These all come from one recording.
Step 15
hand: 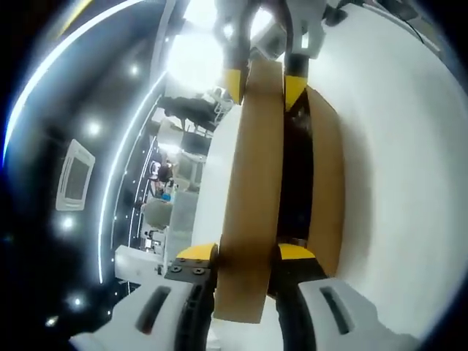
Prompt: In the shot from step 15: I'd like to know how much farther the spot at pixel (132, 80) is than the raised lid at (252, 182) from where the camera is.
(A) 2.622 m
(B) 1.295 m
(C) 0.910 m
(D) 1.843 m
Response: (A) 2.622 m

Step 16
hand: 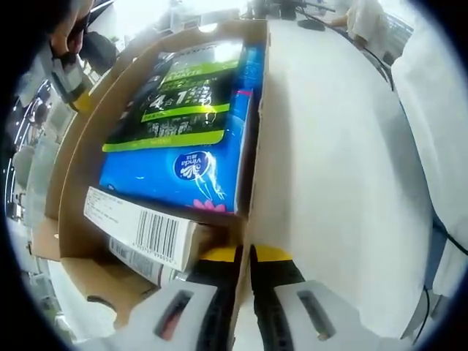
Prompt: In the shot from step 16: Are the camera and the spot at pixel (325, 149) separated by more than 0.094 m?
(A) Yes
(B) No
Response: (A) Yes

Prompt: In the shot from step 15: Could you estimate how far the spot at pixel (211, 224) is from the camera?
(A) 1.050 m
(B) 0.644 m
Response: (B) 0.644 m

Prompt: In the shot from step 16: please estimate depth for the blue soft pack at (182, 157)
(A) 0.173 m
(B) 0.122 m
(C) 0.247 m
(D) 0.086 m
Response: (D) 0.086 m

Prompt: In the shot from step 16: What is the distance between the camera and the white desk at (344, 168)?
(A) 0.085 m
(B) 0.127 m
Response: (B) 0.127 m

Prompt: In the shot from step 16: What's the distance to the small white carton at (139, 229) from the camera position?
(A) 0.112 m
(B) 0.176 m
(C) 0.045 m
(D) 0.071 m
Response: (D) 0.071 m

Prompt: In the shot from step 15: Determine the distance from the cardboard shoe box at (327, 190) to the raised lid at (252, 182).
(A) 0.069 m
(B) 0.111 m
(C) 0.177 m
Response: (B) 0.111 m

